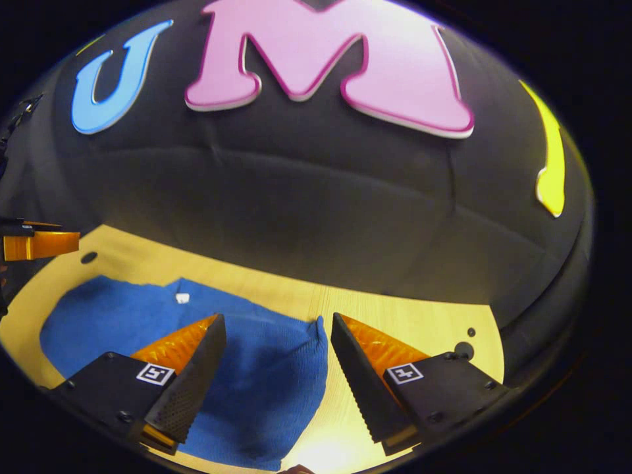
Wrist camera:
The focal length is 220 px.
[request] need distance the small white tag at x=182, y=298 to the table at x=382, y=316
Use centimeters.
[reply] 34.8 centimeters
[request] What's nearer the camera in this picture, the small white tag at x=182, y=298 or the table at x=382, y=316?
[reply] the small white tag
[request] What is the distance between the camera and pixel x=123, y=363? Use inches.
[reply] 1.8 inches
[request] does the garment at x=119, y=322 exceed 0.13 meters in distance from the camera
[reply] yes
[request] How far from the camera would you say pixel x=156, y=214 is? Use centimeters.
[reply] 34.7 centimeters
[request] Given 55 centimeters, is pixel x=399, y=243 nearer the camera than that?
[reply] yes
